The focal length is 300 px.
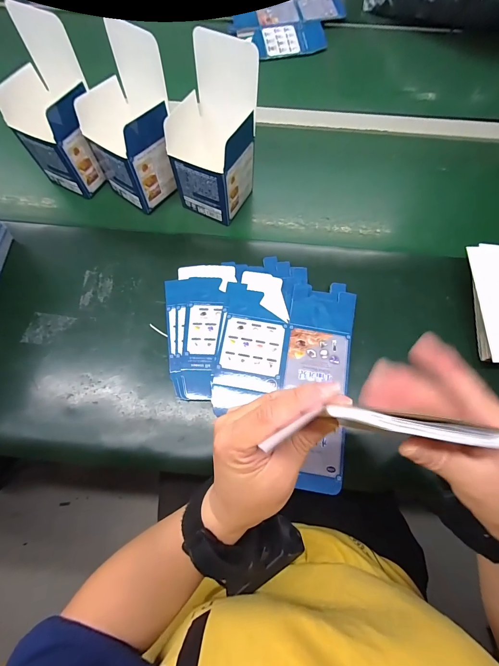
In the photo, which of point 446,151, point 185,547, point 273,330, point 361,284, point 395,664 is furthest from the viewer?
point 446,151

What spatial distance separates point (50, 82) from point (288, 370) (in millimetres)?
502

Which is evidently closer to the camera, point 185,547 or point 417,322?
point 185,547

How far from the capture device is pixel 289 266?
16.63 inches

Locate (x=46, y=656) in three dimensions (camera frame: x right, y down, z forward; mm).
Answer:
(-145, 232, 217)

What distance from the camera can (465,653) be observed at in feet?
0.61

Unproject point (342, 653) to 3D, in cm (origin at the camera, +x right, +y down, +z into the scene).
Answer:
(5.6, 19.3, 18.3)

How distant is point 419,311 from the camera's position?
41.4cm

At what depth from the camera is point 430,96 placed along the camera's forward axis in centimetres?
67.2

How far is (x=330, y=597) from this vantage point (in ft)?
0.82

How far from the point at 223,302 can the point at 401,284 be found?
0.814 feet

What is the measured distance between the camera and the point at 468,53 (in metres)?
0.61

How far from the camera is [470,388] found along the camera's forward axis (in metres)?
0.19

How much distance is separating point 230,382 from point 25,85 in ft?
1.52

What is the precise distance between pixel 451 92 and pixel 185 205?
26.28 inches

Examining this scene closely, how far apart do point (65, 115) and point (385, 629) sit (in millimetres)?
609

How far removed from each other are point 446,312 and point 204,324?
32.8cm

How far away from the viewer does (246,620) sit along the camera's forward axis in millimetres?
201

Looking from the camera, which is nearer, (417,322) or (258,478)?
(258,478)

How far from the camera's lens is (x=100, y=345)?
39.2cm

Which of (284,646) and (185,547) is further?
(185,547)

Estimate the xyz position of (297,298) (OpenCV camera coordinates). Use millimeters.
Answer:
(63, -45, 397)

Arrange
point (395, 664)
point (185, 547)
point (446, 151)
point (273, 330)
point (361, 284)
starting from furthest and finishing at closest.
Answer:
point (446, 151) > point (361, 284) > point (273, 330) > point (185, 547) > point (395, 664)
